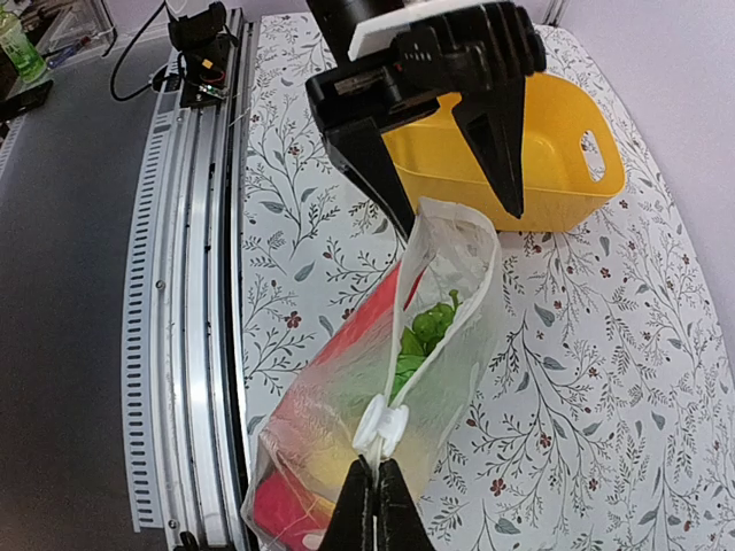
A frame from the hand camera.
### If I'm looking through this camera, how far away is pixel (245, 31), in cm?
Around 63.5 cm.

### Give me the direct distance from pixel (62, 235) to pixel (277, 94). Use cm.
39.0 cm or so.

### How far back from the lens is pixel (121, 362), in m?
About 0.384 m.

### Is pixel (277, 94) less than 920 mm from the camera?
Yes.

